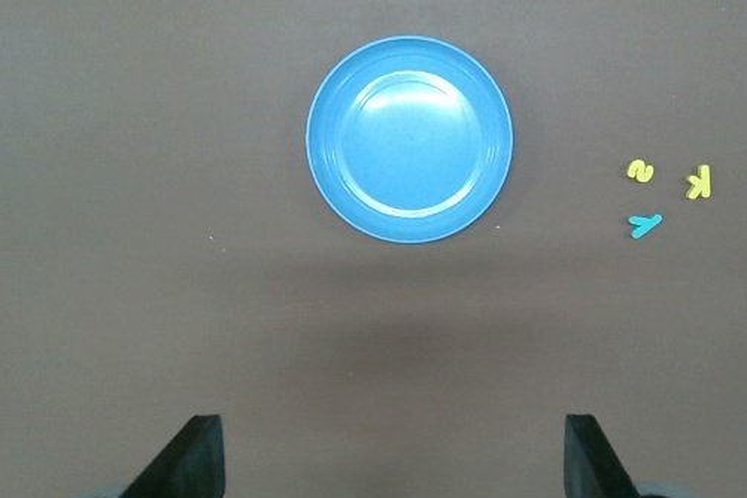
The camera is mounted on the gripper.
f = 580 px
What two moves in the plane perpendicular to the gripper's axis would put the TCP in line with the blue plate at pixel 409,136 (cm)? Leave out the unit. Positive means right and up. [-1.3, 9.8]
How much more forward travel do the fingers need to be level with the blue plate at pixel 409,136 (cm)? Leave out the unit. 41.1
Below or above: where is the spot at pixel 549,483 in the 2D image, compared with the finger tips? below
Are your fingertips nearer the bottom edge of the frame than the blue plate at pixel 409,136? yes
